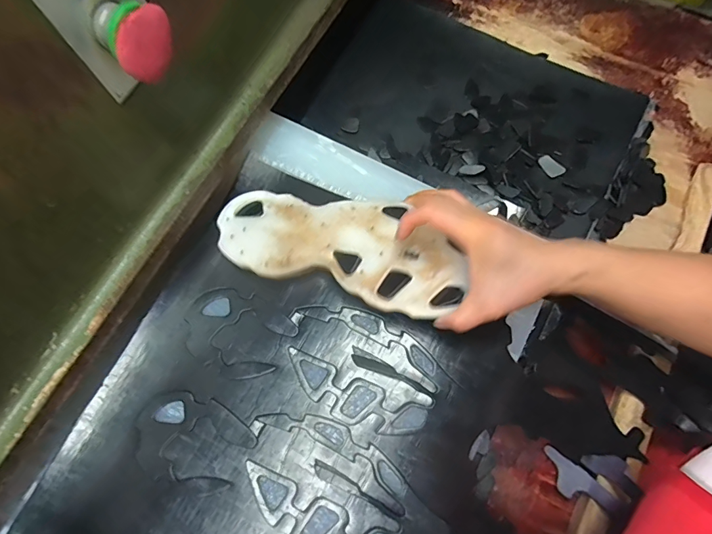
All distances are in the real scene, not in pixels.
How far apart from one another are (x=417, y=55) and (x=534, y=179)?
221mm

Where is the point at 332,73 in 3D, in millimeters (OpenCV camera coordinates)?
(-30, -252, 548)

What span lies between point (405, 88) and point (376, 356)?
13.41 inches

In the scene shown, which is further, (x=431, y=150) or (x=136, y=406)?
(x=431, y=150)

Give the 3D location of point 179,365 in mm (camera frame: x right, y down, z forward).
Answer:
(-161, 90, 383)

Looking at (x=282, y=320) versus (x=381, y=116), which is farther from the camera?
(x=381, y=116)

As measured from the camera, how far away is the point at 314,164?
448 mm

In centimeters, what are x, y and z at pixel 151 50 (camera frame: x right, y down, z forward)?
(-12.8, -13.5, 26.2)

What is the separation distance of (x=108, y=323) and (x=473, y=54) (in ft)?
1.684

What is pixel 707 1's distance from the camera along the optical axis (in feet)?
4.206

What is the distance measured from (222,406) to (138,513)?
10.5cm

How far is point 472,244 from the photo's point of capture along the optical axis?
32.6 centimetres

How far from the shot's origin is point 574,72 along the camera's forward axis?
0.535m

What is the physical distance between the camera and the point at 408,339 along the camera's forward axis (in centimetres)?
38.5

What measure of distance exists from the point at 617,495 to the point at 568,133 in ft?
1.250

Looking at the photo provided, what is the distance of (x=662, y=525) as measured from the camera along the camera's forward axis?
0.766 ft

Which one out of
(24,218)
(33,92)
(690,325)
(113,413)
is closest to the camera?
(33,92)

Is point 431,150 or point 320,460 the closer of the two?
point 320,460

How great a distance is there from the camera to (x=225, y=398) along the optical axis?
1.223 feet

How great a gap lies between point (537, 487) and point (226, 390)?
0.300m

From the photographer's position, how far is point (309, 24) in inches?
17.03

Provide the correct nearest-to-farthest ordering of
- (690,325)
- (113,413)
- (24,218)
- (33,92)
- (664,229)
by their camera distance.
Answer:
(33,92) < (24,218) < (690,325) < (113,413) < (664,229)

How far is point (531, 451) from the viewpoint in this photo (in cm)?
40.2
